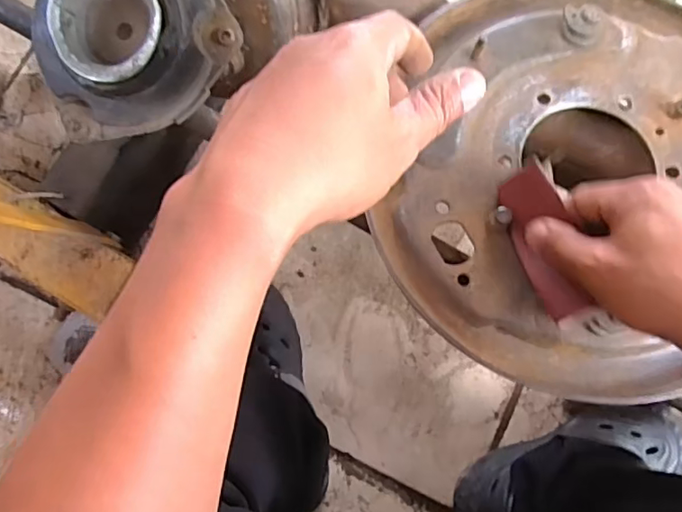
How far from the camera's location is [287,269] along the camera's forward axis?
2.378 ft

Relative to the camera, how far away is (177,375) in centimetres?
18.3

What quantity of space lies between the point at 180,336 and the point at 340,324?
0.54m

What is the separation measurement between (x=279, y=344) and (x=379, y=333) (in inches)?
5.30

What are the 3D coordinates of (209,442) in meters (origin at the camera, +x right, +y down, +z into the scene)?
(-0.048, 0.068, 0.201)

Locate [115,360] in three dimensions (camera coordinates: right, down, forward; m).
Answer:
(-0.074, 0.034, 0.178)

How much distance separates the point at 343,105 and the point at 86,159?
47.4 cm

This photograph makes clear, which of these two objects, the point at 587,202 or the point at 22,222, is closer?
the point at 587,202

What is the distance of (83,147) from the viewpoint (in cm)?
58.6

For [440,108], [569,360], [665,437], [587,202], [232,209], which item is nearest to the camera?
[232,209]

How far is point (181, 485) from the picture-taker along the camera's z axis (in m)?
0.19

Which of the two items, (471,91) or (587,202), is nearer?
(471,91)

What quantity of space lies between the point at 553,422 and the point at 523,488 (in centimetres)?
15.0

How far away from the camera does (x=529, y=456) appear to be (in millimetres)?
602

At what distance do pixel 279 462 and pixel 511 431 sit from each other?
34.7 centimetres

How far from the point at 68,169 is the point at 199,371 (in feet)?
1.55

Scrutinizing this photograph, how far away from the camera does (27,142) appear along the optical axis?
0.73 metres

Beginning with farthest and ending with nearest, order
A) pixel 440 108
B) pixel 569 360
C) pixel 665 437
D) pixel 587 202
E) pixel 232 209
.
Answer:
pixel 665 437 → pixel 569 360 → pixel 587 202 → pixel 440 108 → pixel 232 209

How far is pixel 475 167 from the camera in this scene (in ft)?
1.27

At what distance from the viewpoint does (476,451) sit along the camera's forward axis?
0.69 metres

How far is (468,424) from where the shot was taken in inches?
27.57

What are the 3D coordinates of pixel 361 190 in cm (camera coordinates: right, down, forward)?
(0.8, -2.6, 21.9)

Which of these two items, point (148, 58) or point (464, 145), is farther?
point (464, 145)
